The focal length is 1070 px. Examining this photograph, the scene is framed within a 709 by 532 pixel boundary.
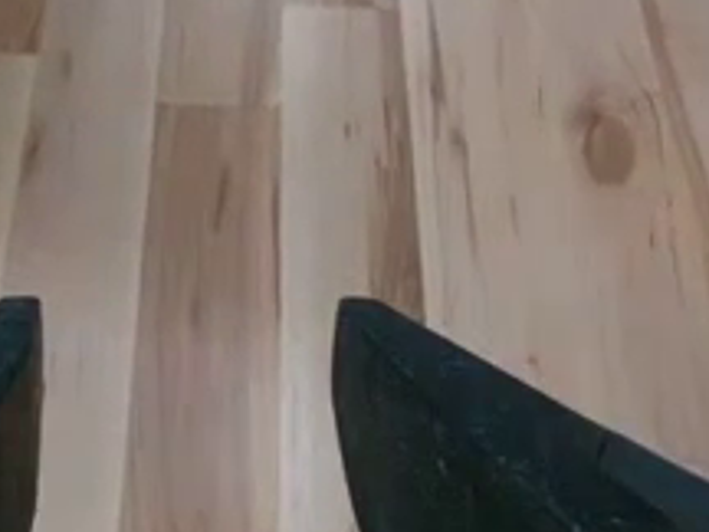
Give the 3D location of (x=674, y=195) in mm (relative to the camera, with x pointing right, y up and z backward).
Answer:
(101, 24, -379)

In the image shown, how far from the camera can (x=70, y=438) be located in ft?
0.995

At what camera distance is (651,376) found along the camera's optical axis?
34.5 cm

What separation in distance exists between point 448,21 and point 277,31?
0.207 feet

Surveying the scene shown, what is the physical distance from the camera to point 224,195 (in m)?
0.351

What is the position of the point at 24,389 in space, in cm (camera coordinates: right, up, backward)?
(-2.7, -1.0, -8.6)

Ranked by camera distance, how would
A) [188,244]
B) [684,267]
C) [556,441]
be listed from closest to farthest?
[556,441]
[188,244]
[684,267]

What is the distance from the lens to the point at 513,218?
36.5 centimetres

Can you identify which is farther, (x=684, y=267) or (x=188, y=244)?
(x=684, y=267)

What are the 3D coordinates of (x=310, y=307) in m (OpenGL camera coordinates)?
(-0.015, -0.012, -0.337)

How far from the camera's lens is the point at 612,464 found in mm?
78

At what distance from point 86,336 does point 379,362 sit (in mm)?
239

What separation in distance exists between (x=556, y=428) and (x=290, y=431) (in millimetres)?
238

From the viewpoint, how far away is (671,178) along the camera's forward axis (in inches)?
15.07

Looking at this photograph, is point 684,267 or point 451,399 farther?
point 684,267

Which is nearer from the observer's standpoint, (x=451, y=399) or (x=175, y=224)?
(x=451, y=399)

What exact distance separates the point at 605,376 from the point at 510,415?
266 mm

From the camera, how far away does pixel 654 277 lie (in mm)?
363

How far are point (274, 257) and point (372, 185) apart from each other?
1.73 inches

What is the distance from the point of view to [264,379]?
12.70 inches

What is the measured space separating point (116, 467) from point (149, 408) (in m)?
0.020

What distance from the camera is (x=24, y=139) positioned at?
34.9 cm

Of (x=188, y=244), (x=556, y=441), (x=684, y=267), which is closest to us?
(x=556, y=441)
